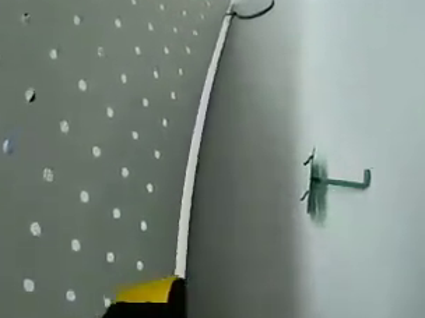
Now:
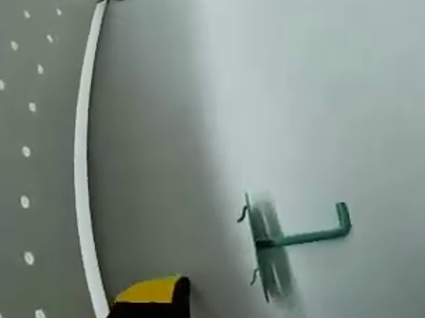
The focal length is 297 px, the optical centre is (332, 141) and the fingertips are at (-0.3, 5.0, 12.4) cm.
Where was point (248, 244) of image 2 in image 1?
[306, 177]
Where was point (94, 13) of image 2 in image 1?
[221, 24]
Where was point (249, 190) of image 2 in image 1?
[316, 147]
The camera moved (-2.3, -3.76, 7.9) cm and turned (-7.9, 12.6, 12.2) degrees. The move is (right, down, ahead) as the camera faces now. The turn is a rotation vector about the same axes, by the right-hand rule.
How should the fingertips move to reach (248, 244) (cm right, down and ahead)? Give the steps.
In image 1: (306, 177)
Lens distortion: too large to triangulate
Depth ≈ 12.2 cm
Right of the camera ≈ -3.7 cm
Down from the camera ≈ 4.6 cm
From the fingertips = (right, down, depth) − fingertips = (-3.7, 4.6, 12.2) − (-0.3, 5.0, 12.4) = (-3.4, -0.4, -0.2) cm
Between the fingers? maybe
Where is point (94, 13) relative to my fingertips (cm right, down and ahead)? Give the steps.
In image 1: (221, 24)
Lens distortion: too large to triangulate
Depth ≈ 16.7 cm
Right of the camera ≈ -19.6 cm
Down from the camera ≈ -10.6 cm
From the fingertips = (right, down, depth) − fingertips = (-19.6, -10.6, 16.7) − (-0.3, 5.0, 12.4) = (-19.3, -15.6, 4.3) cm
Between the fingers? no
